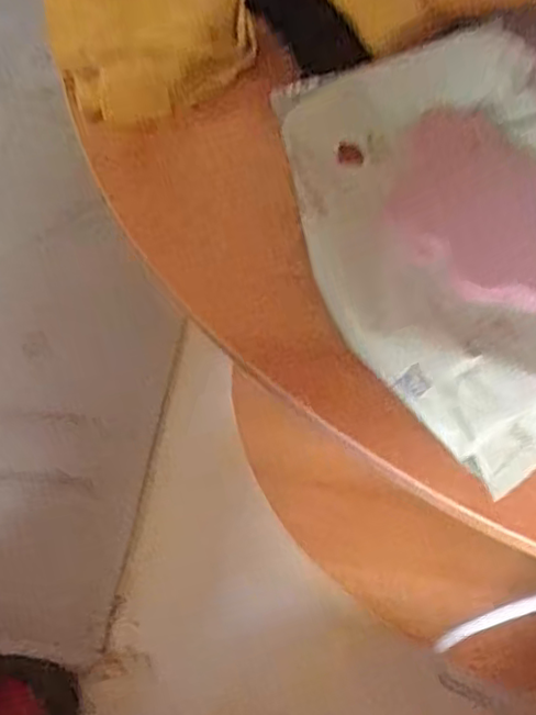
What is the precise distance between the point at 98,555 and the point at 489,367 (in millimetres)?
645

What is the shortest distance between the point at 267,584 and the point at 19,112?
0.880 meters

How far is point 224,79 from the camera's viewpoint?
0.413 metres

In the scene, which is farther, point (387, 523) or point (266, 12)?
point (387, 523)

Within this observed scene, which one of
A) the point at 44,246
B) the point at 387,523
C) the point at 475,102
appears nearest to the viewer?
the point at 475,102

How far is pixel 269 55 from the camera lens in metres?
0.404

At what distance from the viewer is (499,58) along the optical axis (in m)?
0.326

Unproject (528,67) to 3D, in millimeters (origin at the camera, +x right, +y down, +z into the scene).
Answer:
(118, -128, 327)

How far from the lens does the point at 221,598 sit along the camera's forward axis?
70.7 cm

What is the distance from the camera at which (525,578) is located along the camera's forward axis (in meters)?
0.643

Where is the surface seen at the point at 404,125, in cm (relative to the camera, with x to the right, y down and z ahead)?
(6.4, -10.4, 33.7)

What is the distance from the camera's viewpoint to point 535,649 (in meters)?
0.626

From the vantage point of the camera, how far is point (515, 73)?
326 mm

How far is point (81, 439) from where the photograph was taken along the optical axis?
0.841 metres

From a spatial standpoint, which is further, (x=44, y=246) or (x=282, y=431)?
(x=44, y=246)

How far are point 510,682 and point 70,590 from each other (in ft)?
1.593

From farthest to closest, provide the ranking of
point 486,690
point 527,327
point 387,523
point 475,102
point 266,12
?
point 387,523 → point 486,690 → point 266,12 → point 475,102 → point 527,327

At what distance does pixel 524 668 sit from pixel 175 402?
0.499 m

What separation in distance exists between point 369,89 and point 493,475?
188 millimetres

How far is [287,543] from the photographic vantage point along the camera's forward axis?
0.731 metres

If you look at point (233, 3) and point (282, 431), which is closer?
point (233, 3)

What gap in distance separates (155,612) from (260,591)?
109 mm

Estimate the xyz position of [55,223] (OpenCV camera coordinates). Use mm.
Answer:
(-278, -170, 1033)
